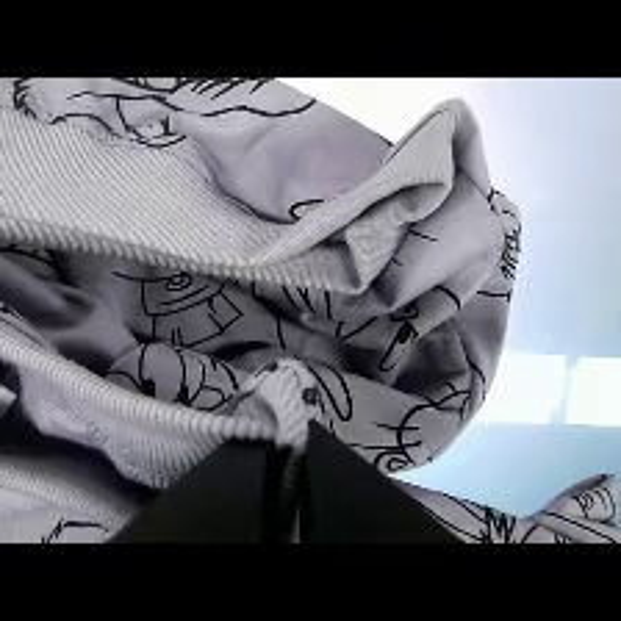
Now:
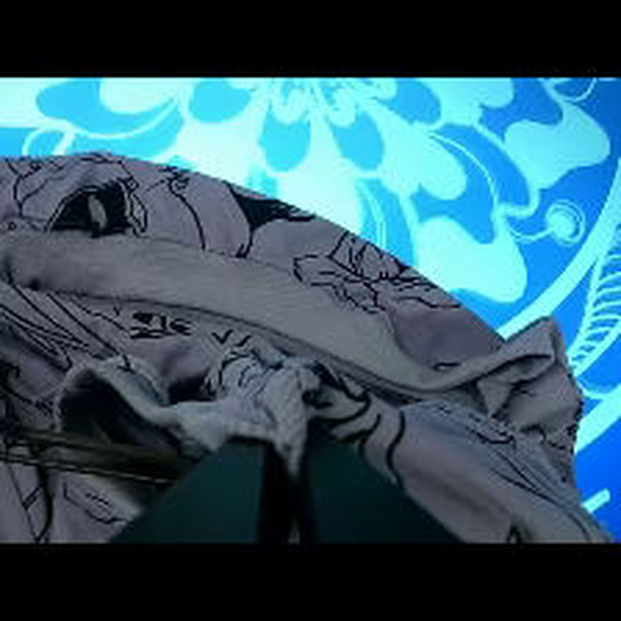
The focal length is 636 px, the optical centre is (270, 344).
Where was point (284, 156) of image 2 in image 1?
out of view
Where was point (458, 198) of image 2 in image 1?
out of view
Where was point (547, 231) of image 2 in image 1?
out of view
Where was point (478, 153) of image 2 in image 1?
out of view
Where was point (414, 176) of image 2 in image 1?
out of view
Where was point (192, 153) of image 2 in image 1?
out of view
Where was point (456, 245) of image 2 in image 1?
out of view
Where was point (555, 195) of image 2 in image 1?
out of view
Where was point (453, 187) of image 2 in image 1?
out of view
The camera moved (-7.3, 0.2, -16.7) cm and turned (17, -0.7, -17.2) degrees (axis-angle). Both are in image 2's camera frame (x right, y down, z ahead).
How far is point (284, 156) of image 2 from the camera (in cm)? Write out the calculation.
Same point in image 1: out of view, so can't triangulate
Depth by eye ≈ 53.8 cm
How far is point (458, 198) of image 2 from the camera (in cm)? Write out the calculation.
Same point in image 1: out of view, so can't triangulate
Depth by eye ≈ 55.5 cm
